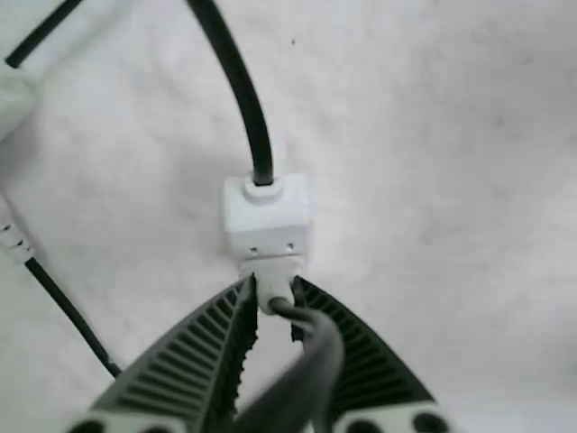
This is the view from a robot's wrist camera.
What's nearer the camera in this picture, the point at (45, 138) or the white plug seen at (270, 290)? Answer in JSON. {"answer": "white plug seen at (270, 290)"}
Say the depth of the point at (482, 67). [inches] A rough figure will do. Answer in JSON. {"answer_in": 6}
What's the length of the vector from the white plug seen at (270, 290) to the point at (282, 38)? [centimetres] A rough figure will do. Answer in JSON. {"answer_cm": 8}
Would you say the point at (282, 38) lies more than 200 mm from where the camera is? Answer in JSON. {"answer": false}
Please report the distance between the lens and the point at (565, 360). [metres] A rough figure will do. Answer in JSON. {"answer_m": 0.20}
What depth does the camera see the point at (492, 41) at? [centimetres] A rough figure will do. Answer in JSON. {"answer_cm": 14}
